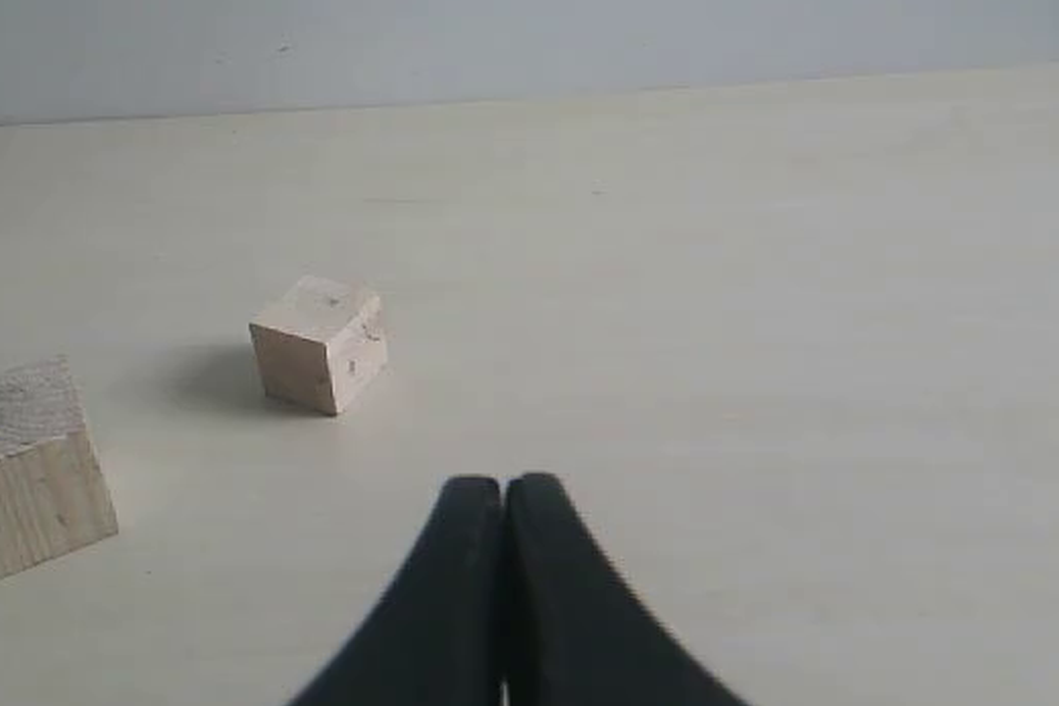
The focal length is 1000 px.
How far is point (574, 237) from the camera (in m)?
0.538
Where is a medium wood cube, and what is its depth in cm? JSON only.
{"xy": [17, 466], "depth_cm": 33.9}
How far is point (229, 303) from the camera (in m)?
0.499
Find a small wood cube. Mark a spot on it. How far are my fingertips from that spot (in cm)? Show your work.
Where the fingertips would meet: pixel (503, 553), depth: about 12.0 cm
Small wood cube: pixel (321, 343), depth: about 40.0 cm
Forward = object depth - fingertip depth = 40.0 - 12.0 = 28.0 cm
Right of the fingertips: about -6.9 cm
Down from the fingertips: about -0.5 cm
Total distance = sqrt(forward^2 + right^2 + down^2) = sqrt(28.0^2 + (-6.9)^2 + (-0.5)^2) = 28.8 cm
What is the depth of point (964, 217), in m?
0.540
